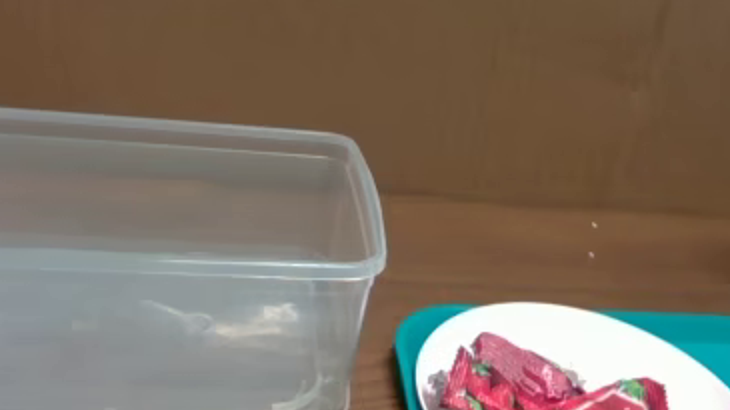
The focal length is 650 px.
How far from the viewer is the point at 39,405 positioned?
31.0cm

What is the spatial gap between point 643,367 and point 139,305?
302 mm

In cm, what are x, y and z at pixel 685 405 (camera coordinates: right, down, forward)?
(18.9, 11.8, 37.2)

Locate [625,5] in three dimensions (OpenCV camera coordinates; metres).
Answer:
(0.226, -0.173, 0.581)

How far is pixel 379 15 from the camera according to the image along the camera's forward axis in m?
0.566

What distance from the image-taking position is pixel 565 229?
2.013 ft

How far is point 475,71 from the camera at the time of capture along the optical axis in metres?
0.594

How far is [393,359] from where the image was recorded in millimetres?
402

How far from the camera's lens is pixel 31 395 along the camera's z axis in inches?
12.13

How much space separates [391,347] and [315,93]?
268mm

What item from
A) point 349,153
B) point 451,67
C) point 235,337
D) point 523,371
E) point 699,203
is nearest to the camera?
point 235,337

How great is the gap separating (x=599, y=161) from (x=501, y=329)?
297 mm

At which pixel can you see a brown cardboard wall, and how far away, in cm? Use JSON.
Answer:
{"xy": [319, 21], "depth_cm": 56.3}

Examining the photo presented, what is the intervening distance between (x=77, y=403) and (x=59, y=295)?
0.072 metres

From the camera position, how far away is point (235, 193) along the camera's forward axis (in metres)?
0.454

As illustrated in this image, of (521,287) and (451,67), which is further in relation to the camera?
(451,67)

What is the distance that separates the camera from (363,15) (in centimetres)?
56.5
